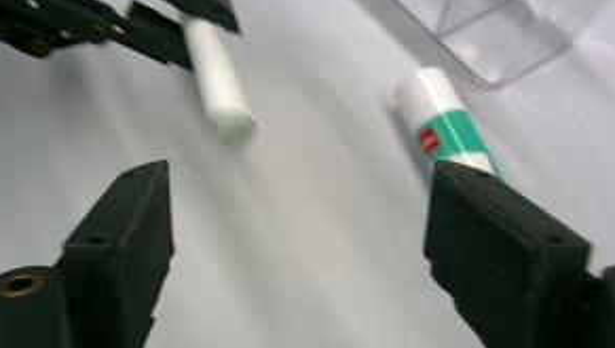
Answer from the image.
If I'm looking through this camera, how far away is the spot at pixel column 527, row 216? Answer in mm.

79 mm

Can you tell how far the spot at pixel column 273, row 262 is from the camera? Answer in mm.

205 mm

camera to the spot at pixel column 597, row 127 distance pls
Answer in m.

0.234 m

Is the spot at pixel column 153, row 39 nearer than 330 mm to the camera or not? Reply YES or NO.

YES

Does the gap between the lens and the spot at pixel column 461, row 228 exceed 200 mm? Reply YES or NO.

NO

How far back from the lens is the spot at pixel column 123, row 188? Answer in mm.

81 mm

